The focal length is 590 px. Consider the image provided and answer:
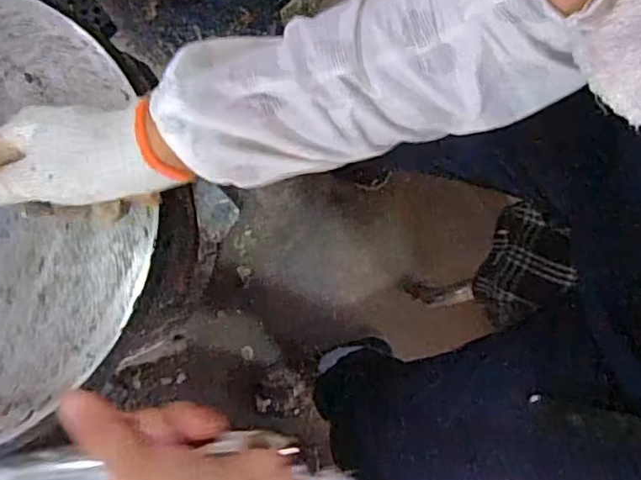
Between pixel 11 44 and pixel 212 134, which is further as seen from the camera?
pixel 11 44

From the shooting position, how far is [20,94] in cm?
47.1

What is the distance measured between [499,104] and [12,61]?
1.297 ft

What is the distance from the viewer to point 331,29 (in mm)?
342

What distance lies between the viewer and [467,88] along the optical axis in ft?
1.076

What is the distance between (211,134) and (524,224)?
0.425m

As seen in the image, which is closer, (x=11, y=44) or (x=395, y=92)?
(x=395, y=92)

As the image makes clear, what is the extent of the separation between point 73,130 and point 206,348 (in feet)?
2.687

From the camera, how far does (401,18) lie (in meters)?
0.326

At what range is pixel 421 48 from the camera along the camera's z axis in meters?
0.327

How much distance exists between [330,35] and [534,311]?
407 mm

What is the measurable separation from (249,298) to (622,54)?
97.4cm

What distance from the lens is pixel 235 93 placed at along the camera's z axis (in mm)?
347

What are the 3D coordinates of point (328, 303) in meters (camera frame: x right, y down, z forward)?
(0.014, 0.111, 1.150)

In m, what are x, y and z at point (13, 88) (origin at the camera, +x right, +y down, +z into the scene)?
(-0.254, -0.128, 0.471)

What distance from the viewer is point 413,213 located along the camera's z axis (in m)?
1.157

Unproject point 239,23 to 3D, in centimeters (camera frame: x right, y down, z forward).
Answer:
(-10.6, -28.5, 73.8)

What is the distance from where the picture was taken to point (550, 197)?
63.9 cm

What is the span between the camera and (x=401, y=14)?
0.326 metres

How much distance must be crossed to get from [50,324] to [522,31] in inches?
15.56
